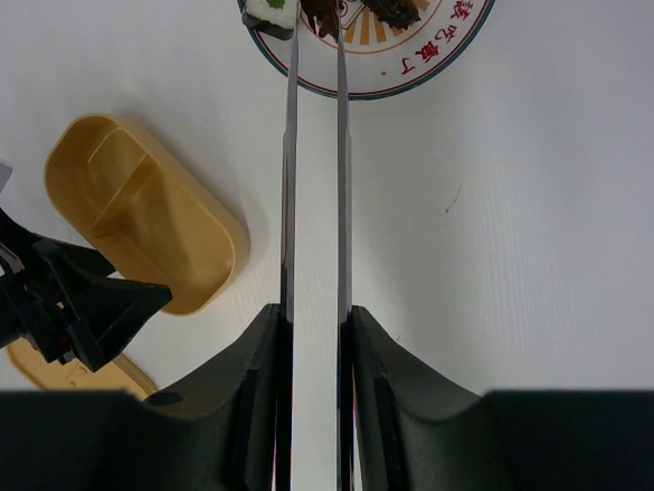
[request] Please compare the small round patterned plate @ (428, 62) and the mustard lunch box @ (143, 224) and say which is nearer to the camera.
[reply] The small round patterned plate is nearer the lens.
